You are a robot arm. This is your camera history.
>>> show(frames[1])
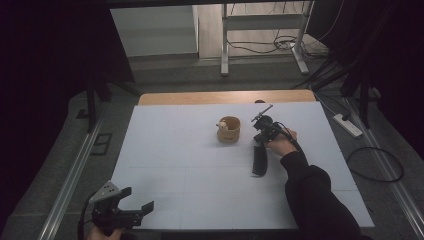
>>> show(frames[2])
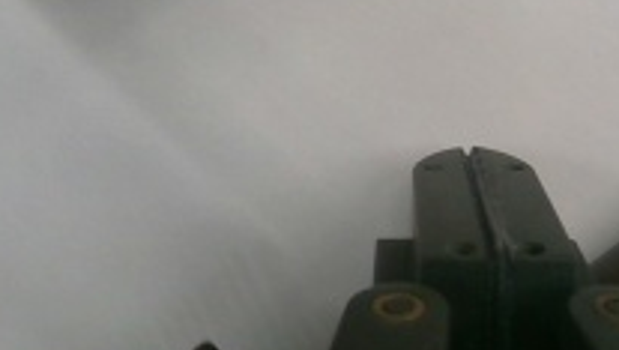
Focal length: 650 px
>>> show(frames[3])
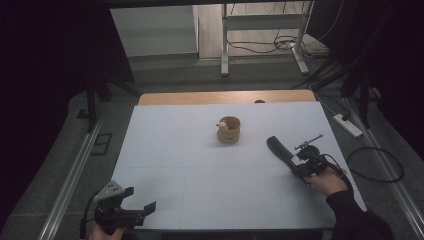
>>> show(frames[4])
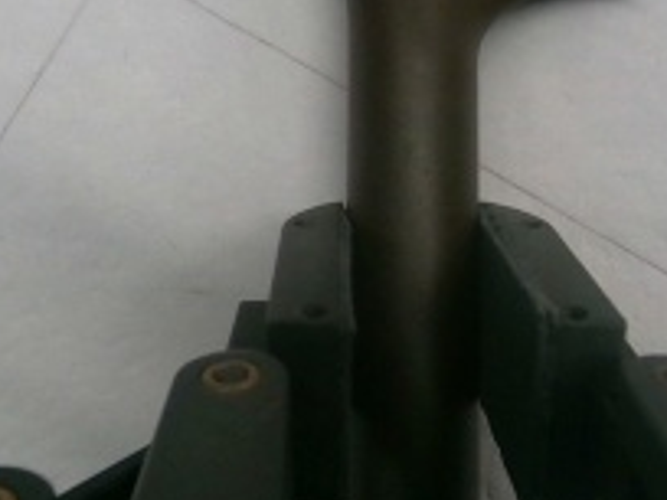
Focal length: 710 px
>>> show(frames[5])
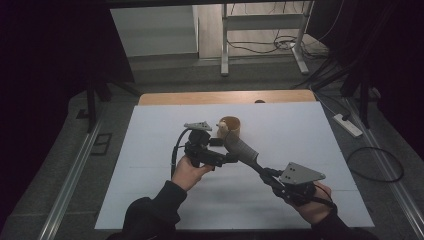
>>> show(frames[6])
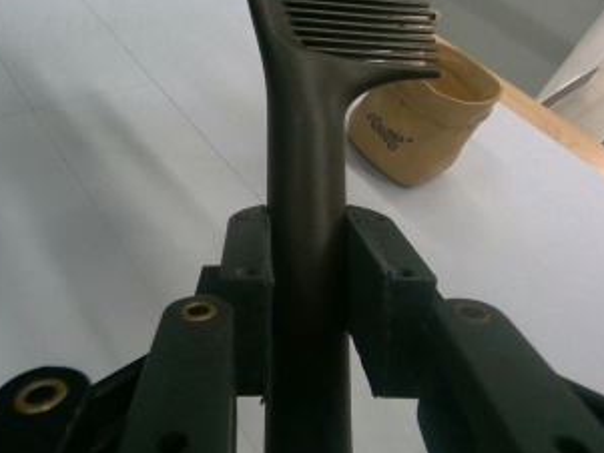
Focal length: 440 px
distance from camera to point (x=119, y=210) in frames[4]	0.114 metres
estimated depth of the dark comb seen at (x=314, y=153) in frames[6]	0.086 metres
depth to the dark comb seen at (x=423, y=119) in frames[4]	0.087 metres
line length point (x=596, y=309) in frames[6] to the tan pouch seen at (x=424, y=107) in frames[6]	0.174 metres
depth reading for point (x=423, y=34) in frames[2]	0.114 metres
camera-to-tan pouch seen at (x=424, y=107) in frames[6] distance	0.281 metres
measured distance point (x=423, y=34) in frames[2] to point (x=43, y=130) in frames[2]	0.068 metres
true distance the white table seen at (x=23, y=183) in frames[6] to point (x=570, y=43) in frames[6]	1.720 metres
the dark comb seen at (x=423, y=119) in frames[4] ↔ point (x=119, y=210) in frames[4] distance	0.054 metres
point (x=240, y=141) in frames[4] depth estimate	0.113 metres
